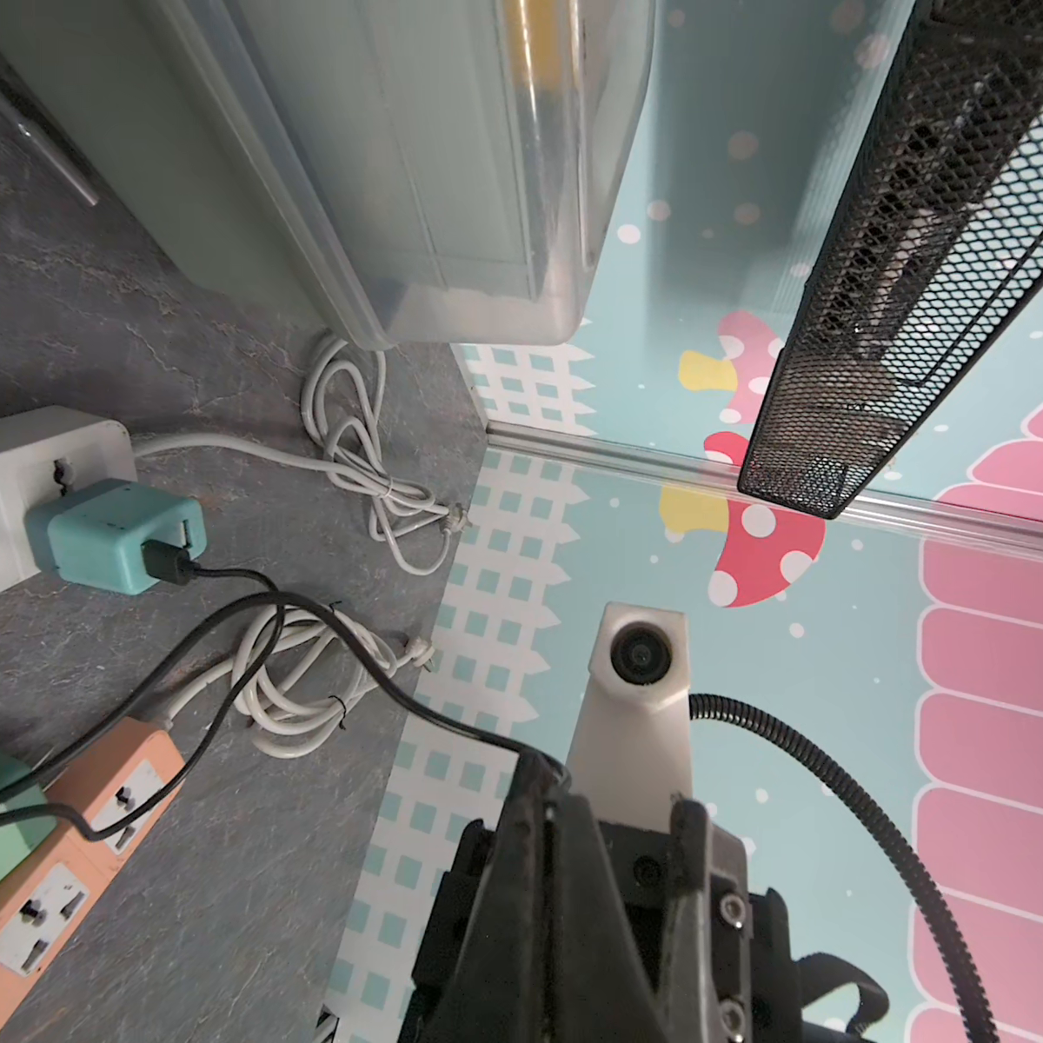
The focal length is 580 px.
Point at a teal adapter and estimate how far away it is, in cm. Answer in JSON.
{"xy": [87, 530], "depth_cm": 21.6}
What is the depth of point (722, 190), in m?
0.466
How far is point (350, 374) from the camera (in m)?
0.469
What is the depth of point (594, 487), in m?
0.898
